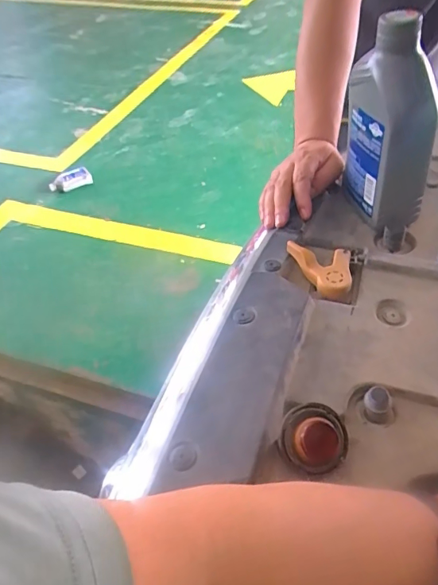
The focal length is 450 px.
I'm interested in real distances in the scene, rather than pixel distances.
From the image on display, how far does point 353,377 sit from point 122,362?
55.07 inches

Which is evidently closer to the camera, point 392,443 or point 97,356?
point 392,443

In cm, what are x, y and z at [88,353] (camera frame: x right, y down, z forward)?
(-50.4, 23.5, 176.3)

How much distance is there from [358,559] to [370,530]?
17 mm

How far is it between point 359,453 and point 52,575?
0.885 feet

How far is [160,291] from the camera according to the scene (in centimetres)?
183.7

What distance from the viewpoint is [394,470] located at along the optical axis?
0.353 m

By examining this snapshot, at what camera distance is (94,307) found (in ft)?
6.127

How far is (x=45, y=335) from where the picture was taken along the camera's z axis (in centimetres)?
187.0

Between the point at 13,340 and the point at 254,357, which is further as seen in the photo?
the point at 13,340

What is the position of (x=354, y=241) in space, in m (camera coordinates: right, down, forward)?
(0.162, -0.061, 0.537)

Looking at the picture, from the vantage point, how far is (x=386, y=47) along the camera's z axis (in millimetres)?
425

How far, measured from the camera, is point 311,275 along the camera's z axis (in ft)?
1.636

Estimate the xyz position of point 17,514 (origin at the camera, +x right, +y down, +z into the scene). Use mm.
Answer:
(-73, 80, 167)

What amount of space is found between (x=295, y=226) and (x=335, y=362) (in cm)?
20.0

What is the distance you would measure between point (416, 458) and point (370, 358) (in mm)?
92

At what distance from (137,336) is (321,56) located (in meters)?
1.301

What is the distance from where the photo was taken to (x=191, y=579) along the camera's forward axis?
0.181 meters

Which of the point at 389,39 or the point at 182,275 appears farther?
the point at 182,275

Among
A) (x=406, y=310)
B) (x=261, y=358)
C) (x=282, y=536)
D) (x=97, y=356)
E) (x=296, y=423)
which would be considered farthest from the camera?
(x=97, y=356)

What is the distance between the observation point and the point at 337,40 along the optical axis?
58.0cm

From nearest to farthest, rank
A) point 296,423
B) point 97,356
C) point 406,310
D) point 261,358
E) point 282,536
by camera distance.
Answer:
point 282,536, point 296,423, point 261,358, point 406,310, point 97,356

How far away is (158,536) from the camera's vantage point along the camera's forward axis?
18.2cm
